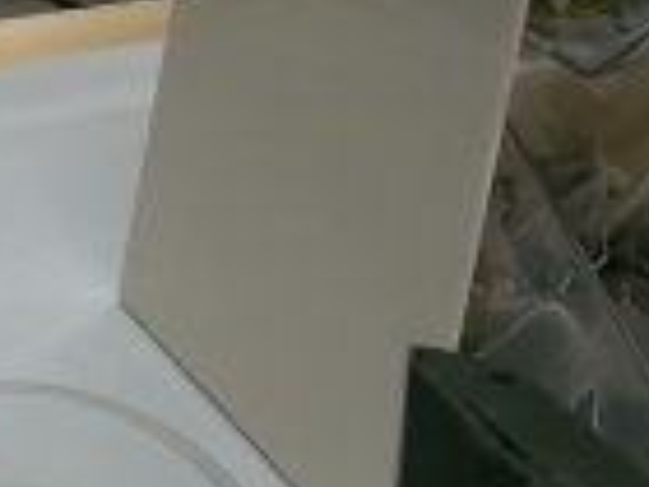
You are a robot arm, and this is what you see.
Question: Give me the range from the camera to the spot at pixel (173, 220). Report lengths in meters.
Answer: 0.28 meters

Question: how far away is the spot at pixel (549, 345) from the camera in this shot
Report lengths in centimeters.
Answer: 22 centimeters

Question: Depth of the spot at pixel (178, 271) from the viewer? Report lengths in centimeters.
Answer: 28 centimeters

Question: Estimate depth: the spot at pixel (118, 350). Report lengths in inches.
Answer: 12 inches

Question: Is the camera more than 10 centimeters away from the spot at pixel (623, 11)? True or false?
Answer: true

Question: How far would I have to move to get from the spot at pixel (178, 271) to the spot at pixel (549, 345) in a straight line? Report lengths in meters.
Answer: 0.11 meters

